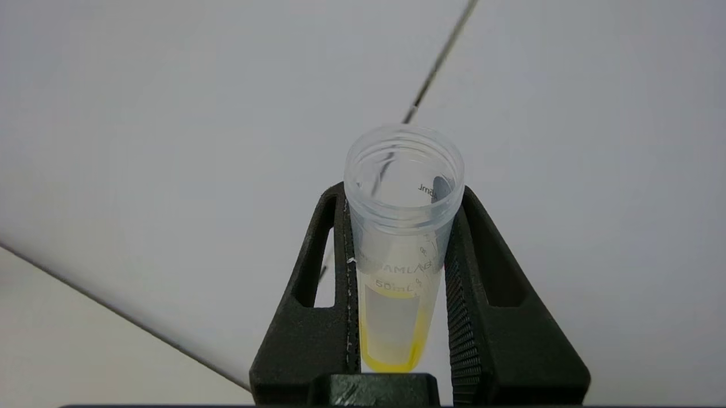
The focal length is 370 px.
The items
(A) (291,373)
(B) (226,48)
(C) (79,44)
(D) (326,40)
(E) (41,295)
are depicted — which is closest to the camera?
(A) (291,373)

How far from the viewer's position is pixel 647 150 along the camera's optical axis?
0.27 metres

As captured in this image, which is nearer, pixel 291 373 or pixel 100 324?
pixel 291 373

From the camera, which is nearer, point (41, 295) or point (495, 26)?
point (495, 26)

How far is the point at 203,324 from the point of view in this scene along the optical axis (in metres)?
0.44

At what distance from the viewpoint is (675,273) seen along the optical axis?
0.30 m

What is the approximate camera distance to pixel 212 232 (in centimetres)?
38.9

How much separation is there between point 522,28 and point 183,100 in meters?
0.29

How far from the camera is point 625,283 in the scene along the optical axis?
0.31 metres

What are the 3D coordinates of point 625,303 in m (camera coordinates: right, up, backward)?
(0.226, -0.086, -0.316)

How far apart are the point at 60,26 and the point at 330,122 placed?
0.27 meters

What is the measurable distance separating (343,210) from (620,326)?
1.008 ft

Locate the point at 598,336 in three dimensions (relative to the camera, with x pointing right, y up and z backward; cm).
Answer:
(21.4, -12.0, -33.3)

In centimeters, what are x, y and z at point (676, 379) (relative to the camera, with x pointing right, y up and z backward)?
(28.4, -16.0, -33.2)

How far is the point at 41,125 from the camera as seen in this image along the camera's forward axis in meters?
0.39

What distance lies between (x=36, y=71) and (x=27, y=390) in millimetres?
308

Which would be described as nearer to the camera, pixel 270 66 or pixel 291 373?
pixel 291 373

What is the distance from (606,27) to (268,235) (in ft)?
1.07

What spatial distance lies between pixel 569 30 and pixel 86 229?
1.697 feet

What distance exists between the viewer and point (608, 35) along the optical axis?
0.25 metres

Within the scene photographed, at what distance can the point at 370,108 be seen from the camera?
12.00 inches

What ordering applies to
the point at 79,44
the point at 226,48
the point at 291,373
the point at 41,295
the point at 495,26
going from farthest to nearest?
1. the point at 41,295
2. the point at 79,44
3. the point at 226,48
4. the point at 495,26
5. the point at 291,373

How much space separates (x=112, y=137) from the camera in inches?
14.76
